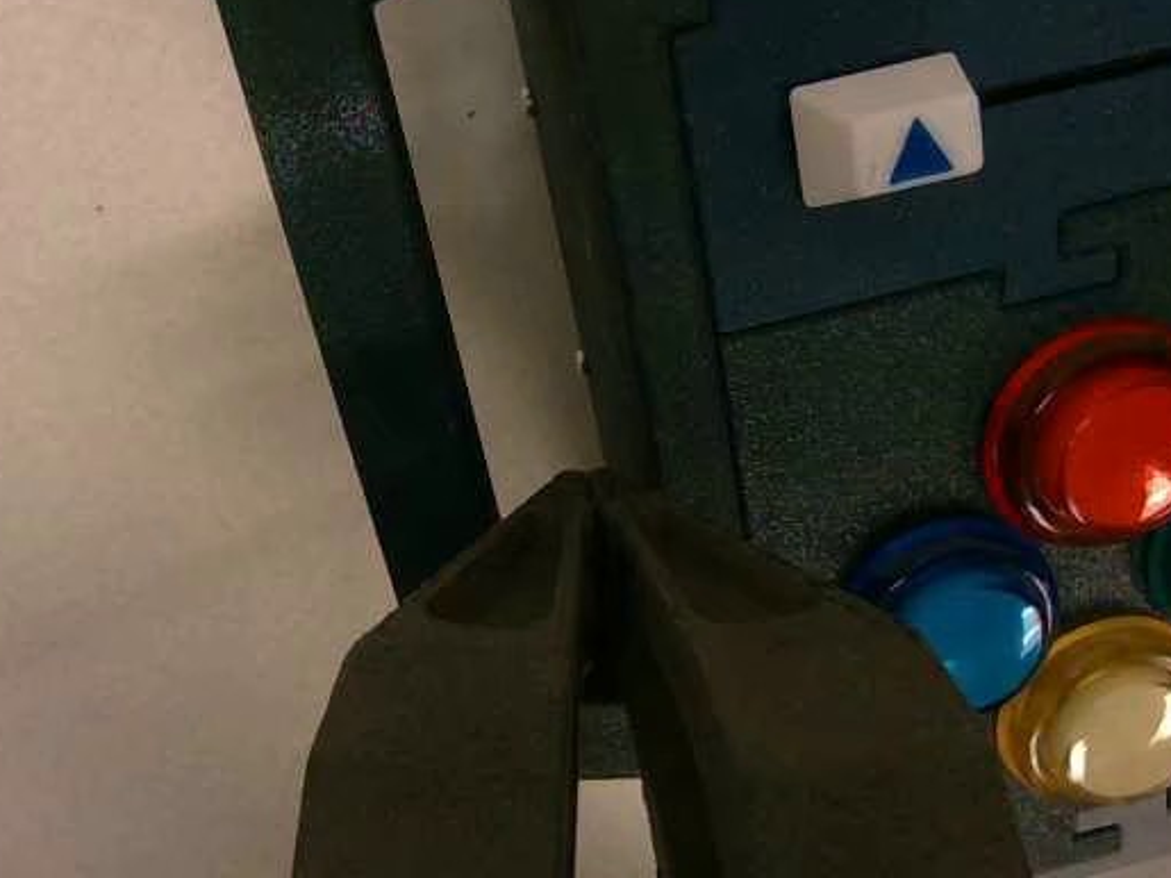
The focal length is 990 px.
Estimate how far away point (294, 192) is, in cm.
11.0
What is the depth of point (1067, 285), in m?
0.125
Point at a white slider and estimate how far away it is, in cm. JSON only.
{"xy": [885, 133], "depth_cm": 10.8}
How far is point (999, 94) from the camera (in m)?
0.116
